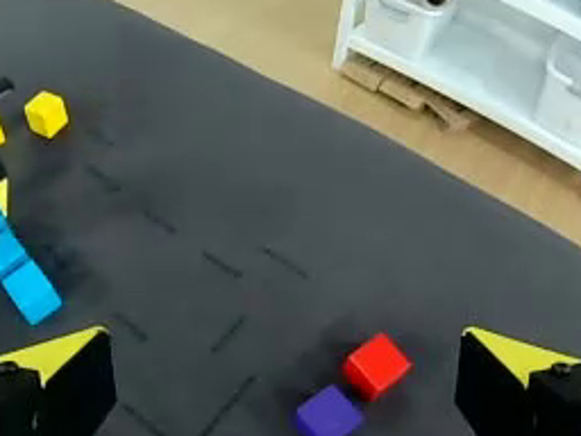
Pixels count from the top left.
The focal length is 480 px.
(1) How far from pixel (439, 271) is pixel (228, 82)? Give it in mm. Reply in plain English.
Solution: I get 298mm.
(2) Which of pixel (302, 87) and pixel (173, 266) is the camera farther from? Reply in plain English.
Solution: I'd go with pixel (302, 87).
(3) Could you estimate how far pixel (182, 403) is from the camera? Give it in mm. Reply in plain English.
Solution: 299mm from the camera.
